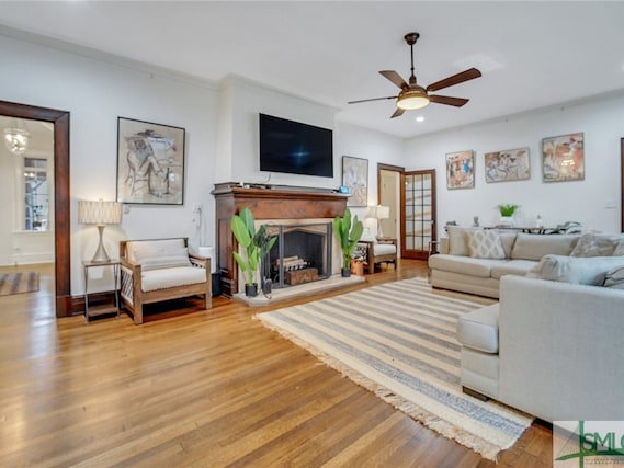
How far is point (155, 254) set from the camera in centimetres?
383

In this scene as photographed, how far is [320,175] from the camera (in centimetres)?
538

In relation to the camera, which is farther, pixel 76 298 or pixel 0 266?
pixel 0 266

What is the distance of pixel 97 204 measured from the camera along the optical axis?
344 cm

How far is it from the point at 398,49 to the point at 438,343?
3.14m

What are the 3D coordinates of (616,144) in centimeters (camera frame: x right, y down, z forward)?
(479, -141, 493)

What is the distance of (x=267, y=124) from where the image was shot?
462 centimetres

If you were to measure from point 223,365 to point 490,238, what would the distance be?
404 cm

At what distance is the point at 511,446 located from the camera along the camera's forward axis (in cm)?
149

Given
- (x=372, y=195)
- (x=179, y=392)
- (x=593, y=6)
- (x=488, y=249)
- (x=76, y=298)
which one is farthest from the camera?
(x=372, y=195)

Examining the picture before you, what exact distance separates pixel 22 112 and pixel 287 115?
3.14 metres

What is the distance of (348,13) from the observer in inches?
115

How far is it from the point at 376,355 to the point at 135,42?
4.00 meters

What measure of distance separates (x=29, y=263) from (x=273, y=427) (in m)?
7.78

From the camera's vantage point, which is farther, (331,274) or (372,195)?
(372,195)

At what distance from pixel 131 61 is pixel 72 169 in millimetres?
1468

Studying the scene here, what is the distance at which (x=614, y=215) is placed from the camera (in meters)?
4.97

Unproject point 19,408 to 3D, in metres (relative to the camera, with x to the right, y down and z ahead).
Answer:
(-1.68, 1.00, 1.84)

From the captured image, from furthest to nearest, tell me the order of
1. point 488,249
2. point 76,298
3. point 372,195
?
point 372,195, point 488,249, point 76,298

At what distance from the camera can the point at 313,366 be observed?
2.34 m

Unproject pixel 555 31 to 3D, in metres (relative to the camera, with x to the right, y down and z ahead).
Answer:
(2.49, -2.07, 3.21)

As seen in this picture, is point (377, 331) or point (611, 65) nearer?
point (377, 331)

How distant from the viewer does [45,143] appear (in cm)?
702
